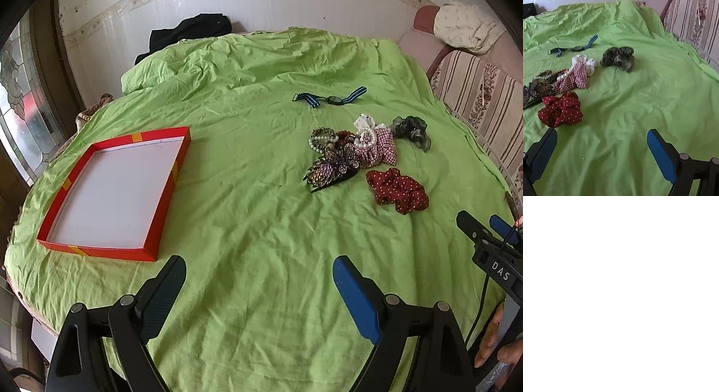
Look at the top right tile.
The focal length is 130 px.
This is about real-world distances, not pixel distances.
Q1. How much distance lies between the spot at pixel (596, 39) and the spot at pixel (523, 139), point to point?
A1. approximately 474 millimetres

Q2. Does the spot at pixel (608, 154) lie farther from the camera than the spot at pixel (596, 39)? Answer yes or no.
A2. no

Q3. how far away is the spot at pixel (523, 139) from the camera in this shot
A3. approximately 161 millimetres

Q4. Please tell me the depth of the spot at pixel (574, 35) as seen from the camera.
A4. approximately 496 millimetres

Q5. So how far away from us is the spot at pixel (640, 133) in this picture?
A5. approximately 194 millimetres

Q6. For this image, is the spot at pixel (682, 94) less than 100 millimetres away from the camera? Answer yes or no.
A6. no

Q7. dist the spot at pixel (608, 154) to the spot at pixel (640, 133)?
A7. approximately 61 millimetres

